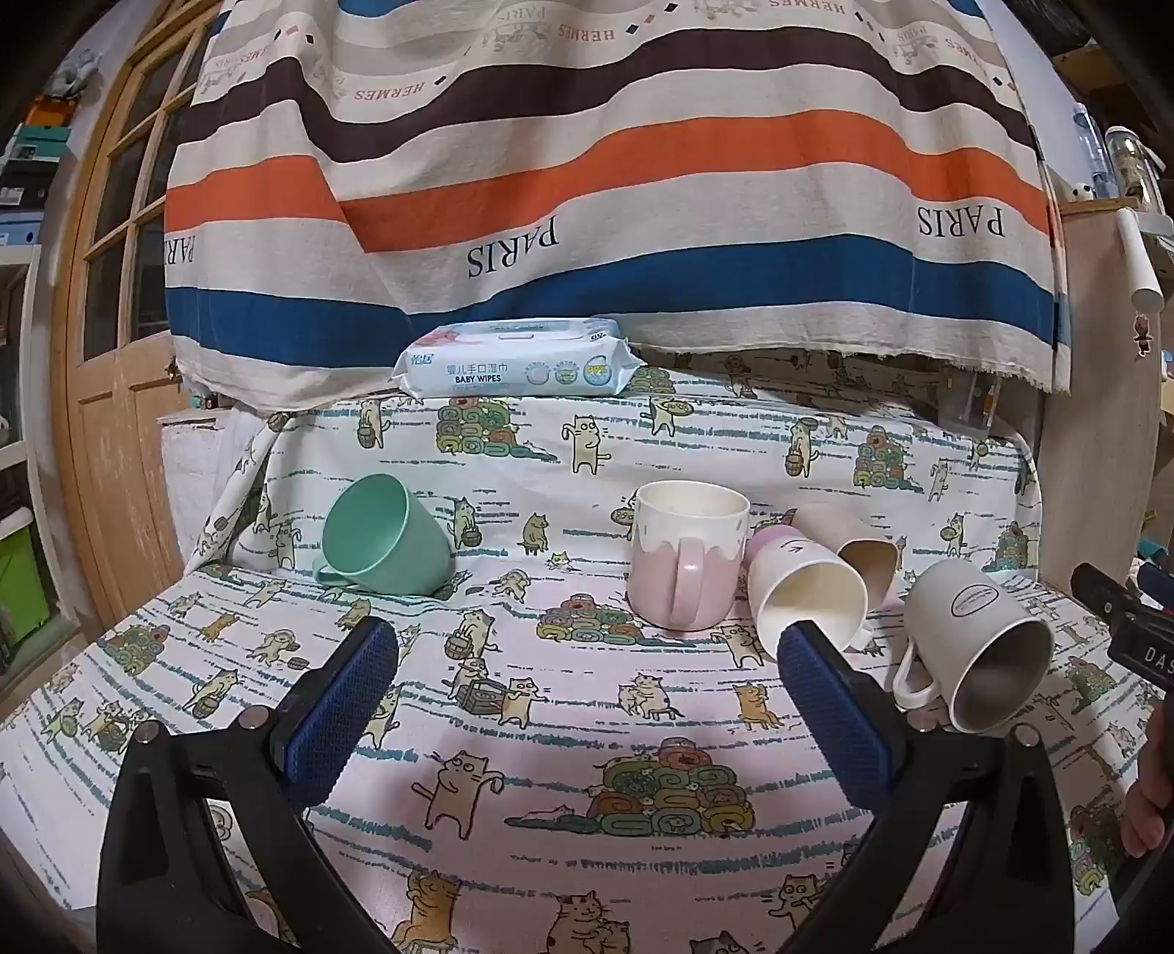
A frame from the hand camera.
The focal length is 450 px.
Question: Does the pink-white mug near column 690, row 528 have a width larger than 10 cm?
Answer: no

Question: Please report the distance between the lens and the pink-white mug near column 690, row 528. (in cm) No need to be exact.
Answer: 29

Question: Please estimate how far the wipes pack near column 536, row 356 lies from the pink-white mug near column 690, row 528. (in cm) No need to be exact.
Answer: 19

